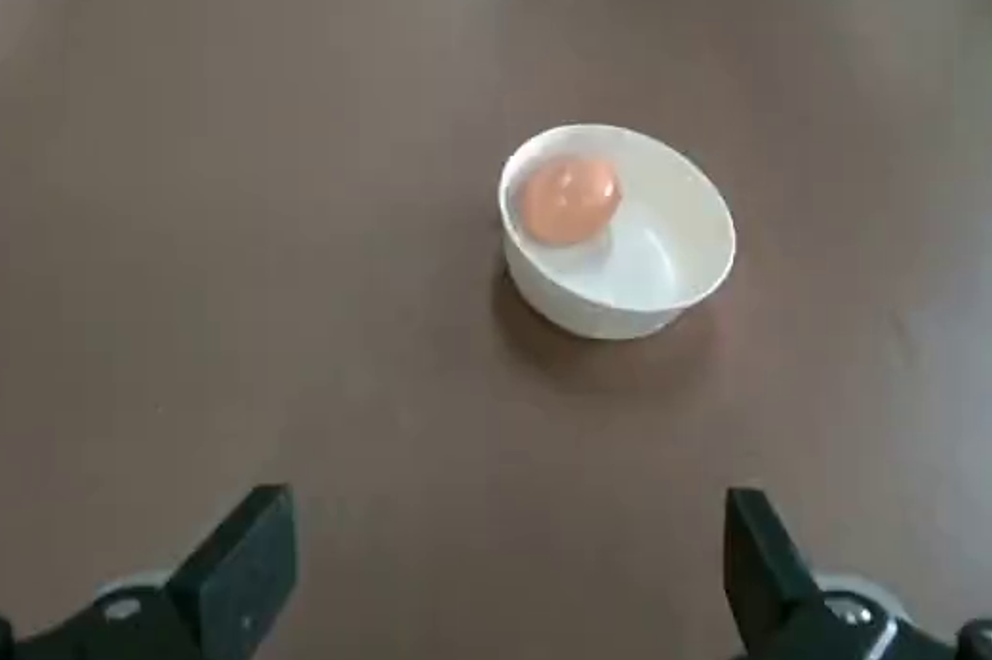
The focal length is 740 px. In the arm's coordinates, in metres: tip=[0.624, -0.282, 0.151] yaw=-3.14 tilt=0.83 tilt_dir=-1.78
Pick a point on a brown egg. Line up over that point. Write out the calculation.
Brown egg: at (574, 194)
Where the gripper would land: (444, 644)
Gap right in the image: about 0.041 m
Gap up in the image: about 0.202 m
Image right, in the arm's axes = (cos(yaw), sin(yaw)) = (cos(-3.14), sin(-3.14)) = (-1.000, -0.002)
Image up, in the arm's axes = (-sin(yaw), cos(yaw)) = (0.002, -1.000)
Move = gap right * image right + gap up * image up = 0.041 * (-1.000, -0.002) + 0.202 * (0.002, -1.000) = (-0.041, -0.202) m
Target = tip + move = (0.624, -0.282) + (-0.041, -0.202) = (0.583, -0.484) m
Distance to move = sqrt((-0.041)^2 + (-0.202)^2) = 0.206 m
Lined up before the move (within 0.02 m)? 0.206 >= 0.02, so no
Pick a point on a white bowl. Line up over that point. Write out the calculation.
White bowl: at (661, 255)
Where the gripper would land: (444, 644)
Gap right in the image: about 0.096 m
Gap up in the image: about 0.193 m
Image right, in the arm's axes = (cos(yaw), sin(yaw)) = (cos(-3.14), sin(-3.14)) = (-1.000, -0.002)
Image up, in the arm's axes = (-sin(yaw), cos(yaw)) = (0.002, -1.000)
Move = gap right * image right + gap up * image up = 0.096 * (-1.000, -0.002) + 0.193 * (0.002, -1.000) = (-0.096, -0.193) m
Target = tip + move = (0.624, -0.282) + (-0.096, -0.193) = (0.528, -0.475) m
Distance to move = sqrt((-0.096)^2 + (-0.193)^2) = 0.216 m
Lined up before the move (within 0.02 m)? 0.216 >= 0.02, so no
